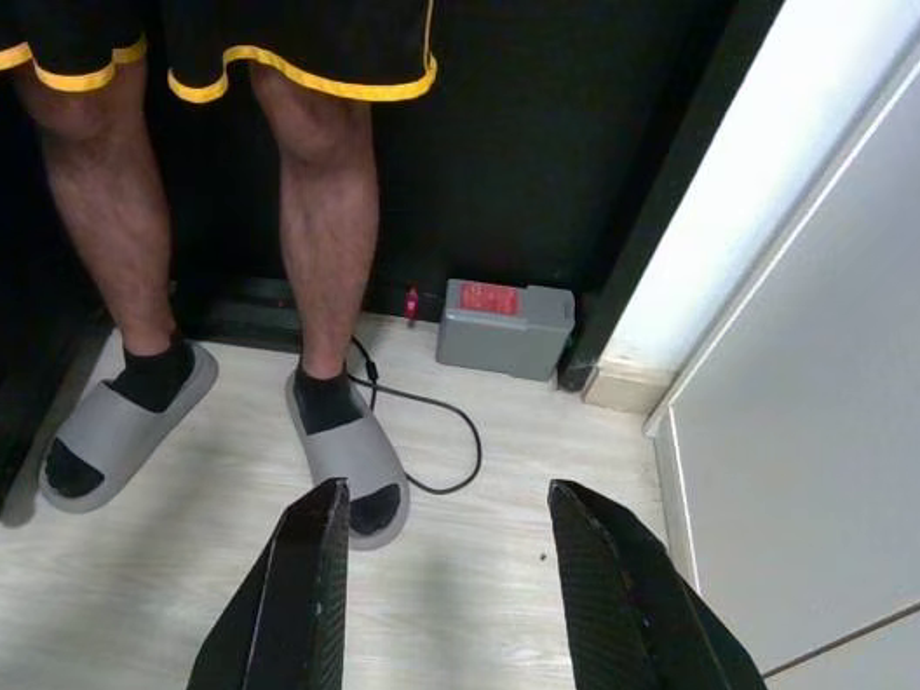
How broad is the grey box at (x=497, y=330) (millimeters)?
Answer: 119 mm.
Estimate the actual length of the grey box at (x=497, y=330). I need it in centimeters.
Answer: 16.8 cm.
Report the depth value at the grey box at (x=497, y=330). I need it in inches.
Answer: 37.3 in.
